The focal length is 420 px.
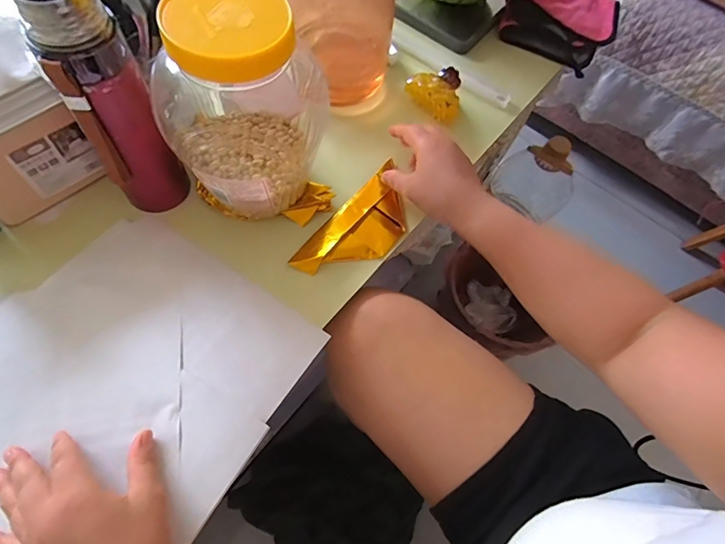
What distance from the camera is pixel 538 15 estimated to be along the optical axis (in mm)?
637

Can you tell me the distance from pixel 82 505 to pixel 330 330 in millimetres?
248

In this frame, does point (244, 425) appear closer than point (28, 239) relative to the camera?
Yes

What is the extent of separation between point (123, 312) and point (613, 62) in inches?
41.95

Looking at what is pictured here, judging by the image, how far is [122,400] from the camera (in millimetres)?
373

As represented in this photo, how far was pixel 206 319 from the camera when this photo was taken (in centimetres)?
41.5

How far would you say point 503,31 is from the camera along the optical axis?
0.654 m

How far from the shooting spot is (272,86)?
0.467 metres

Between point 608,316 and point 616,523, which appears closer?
point 616,523

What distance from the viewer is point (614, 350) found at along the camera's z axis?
380mm

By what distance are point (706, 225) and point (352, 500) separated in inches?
44.57

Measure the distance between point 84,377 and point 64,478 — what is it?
4.07 inches

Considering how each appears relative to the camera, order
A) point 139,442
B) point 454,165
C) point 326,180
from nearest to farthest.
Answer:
point 139,442
point 454,165
point 326,180

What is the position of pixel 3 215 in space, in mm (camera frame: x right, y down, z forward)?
(-366, -55, 439)

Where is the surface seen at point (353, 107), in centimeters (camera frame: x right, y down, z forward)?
(-1.1, -20.8, 55.8)

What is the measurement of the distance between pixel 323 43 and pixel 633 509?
53.3 centimetres

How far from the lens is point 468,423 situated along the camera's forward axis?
16.22 inches

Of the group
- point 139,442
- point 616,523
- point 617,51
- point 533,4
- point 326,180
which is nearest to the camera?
point 616,523

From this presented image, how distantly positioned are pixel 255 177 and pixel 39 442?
0.992 ft

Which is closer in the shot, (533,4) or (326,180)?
(326,180)

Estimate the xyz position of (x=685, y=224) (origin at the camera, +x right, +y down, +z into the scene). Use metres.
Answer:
(0.857, -0.120, 1.131)

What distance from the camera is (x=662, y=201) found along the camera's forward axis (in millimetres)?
1140

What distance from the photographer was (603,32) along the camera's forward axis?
2.152 feet
